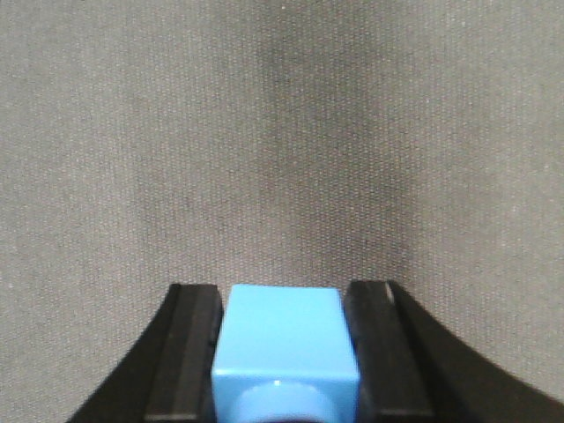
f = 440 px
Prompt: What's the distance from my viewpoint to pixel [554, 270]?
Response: 8.2 inches

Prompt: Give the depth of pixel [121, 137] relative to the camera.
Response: 8.9 inches

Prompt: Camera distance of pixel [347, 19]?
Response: 8.3 inches

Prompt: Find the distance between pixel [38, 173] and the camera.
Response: 9.1 inches

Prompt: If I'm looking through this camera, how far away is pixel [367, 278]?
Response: 8.5 inches

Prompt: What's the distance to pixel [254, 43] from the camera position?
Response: 8.5 inches

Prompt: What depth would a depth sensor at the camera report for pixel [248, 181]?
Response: 8.7 inches

